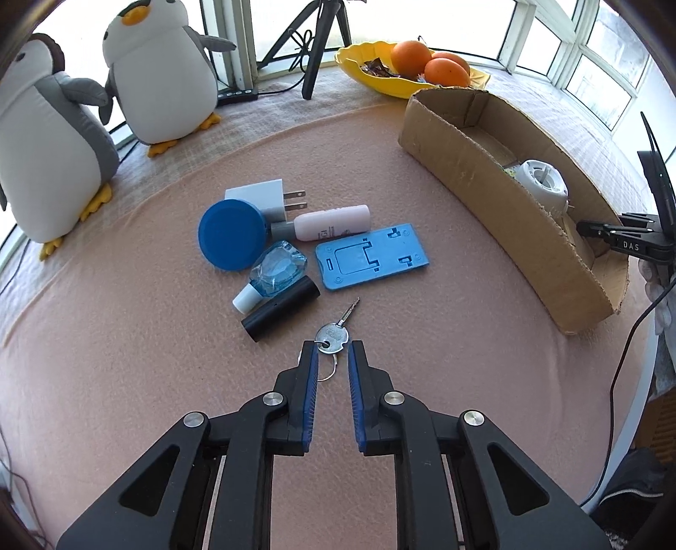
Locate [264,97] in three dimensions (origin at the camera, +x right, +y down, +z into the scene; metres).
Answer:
(-0.097, -0.261, 0.293)

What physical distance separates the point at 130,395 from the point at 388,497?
190 millimetres

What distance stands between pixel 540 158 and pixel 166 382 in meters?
0.440

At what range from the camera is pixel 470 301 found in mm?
174

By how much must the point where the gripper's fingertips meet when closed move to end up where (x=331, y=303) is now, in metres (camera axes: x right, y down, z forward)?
(-0.001, -0.020, 0.040)

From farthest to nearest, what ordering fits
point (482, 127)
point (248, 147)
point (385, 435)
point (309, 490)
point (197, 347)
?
point (482, 127) > point (248, 147) > point (197, 347) > point (309, 490) > point (385, 435)

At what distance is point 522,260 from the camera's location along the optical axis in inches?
6.89

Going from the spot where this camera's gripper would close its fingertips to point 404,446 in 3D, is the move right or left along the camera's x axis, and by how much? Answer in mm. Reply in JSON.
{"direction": "right", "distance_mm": 19}

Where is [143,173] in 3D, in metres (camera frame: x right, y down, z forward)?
(-0.223, -0.128, 0.227)

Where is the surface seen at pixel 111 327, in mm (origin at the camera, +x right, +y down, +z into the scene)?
(-181, 37, 153)

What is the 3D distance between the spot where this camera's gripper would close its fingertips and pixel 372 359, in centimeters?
3.8

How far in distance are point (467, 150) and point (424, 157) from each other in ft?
0.186

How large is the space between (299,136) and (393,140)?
102 millimetres

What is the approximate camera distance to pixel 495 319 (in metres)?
0.168

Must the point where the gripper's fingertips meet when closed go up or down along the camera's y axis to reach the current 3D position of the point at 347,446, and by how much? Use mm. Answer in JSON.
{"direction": "down", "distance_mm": 64}

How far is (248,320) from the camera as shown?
0.488 ft

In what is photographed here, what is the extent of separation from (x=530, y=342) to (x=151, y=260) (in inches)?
12.50

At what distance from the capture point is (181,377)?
0.144m

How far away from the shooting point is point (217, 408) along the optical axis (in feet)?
0.455

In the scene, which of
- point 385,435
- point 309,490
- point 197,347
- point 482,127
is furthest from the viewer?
point 482,127

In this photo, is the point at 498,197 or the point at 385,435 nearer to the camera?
the point at 385,435

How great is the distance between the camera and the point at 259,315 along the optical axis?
0.150m

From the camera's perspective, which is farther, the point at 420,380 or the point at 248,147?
the point at 248,147

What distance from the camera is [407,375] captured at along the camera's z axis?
0.152 metres

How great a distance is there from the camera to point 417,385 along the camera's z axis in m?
0.150

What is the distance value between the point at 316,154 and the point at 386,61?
29.7 centimetres
